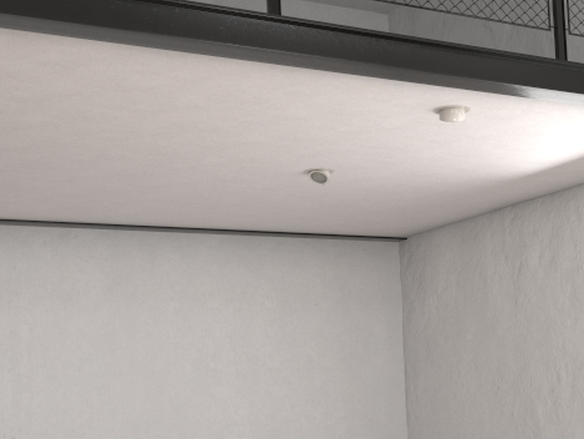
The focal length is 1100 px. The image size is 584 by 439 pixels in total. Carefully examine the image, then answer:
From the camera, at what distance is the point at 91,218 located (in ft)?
26.2

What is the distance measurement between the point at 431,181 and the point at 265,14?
2.81 m

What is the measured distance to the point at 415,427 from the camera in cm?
902

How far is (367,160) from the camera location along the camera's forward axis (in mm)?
6386

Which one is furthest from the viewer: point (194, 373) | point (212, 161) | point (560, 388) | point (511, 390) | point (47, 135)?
point (194, 373)

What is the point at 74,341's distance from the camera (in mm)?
8096

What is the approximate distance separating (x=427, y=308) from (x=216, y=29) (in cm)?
496

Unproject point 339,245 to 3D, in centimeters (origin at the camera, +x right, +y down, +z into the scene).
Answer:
(39, 21, 915)

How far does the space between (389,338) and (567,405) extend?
222cm

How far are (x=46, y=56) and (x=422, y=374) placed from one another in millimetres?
5231

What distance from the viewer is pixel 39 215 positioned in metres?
7.78

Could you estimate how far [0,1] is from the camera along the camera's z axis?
4051mm

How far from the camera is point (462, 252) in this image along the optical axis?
850 centimetres

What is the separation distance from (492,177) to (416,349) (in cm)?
251

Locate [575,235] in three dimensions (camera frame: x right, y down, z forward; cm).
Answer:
(190, 10, 728)

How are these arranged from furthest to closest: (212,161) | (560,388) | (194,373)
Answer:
(194,373) > (560,388) > (212,161)

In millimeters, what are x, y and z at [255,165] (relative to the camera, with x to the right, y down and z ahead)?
(-200, -306, 6443)

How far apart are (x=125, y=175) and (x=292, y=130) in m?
1.36

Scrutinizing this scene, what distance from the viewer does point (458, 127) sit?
5701 mm

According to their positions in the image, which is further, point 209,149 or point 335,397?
point 335,397

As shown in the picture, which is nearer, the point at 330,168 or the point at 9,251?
the point at 330,168

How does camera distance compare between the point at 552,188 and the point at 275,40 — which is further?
the point at 552,188

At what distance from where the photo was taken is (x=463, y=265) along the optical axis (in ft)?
27.8
